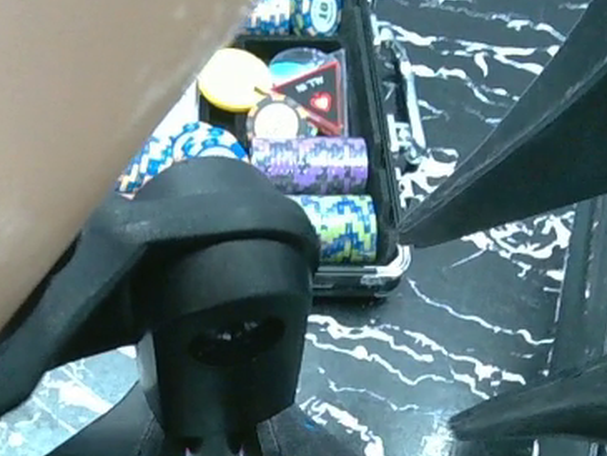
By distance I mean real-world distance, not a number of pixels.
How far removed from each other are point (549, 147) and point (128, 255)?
0.155 metres

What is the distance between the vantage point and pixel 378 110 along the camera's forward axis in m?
0.422

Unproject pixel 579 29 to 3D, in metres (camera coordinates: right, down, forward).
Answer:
(0.071, -0.051, 0.183)

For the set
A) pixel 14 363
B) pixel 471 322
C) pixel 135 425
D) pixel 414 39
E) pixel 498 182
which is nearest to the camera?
pixel 14 363

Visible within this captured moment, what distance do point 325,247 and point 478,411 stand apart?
0.189 m

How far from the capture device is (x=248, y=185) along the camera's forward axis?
0.253ft

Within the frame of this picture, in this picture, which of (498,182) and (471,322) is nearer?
(498,182)

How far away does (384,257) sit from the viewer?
36.5 centimetres

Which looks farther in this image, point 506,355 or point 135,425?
point 506,355

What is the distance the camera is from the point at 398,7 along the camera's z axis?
54.6 cm

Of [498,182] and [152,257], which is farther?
[498,182]

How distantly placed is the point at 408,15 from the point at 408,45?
3.4 cm

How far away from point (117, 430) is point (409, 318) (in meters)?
0.310

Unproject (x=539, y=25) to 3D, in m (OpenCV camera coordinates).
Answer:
(0.182, -0.156, 0.550)

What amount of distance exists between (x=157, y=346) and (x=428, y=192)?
1.244ft

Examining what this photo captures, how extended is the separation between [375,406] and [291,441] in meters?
0.275

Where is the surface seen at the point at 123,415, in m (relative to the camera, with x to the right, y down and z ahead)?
(-0.028, 0.029, 0.098)

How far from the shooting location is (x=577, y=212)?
1.466 ft

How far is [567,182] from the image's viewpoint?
0.211 metres

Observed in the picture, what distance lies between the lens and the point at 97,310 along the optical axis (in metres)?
0.073

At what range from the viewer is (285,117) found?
43.3cm

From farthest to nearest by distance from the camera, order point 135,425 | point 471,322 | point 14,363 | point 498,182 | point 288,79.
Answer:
point 288,79 → point 471,322 → point 498,182 → point 135,425 → point 14,363

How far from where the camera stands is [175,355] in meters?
0.079
